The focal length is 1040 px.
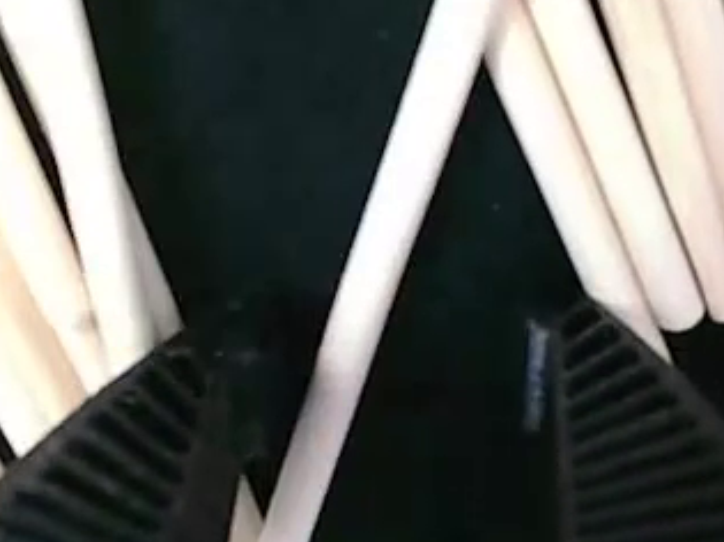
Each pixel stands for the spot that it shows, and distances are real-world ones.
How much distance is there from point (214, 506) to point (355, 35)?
51mm

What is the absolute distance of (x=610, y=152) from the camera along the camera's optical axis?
109 millimetres

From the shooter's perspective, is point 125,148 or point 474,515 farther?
point 474,515

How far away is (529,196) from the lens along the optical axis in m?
0.115

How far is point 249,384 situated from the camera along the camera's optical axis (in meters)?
0.123

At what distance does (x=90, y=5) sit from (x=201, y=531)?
0.054 metres

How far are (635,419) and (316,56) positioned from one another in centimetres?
4.8

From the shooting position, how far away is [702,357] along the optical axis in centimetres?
12.6

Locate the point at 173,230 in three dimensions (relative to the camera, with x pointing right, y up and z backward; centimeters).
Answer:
(-2.1, 0.4, -11.6)

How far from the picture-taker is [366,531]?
0.138 metres

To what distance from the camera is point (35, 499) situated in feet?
0.317

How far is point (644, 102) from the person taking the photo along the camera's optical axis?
4.24 inches

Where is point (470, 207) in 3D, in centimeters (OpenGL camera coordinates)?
(1.2, 0.7, -11.6)

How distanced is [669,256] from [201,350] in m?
0.053

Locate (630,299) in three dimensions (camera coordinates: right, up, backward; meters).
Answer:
(0.031, -0.003, -0.119)

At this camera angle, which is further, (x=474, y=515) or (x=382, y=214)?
(x=474, y=515)

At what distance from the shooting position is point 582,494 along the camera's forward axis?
9.6 cm

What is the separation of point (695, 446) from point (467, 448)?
0.124 ft

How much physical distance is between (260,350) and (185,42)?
0.038 m

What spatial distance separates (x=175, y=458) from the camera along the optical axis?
0.103 meters
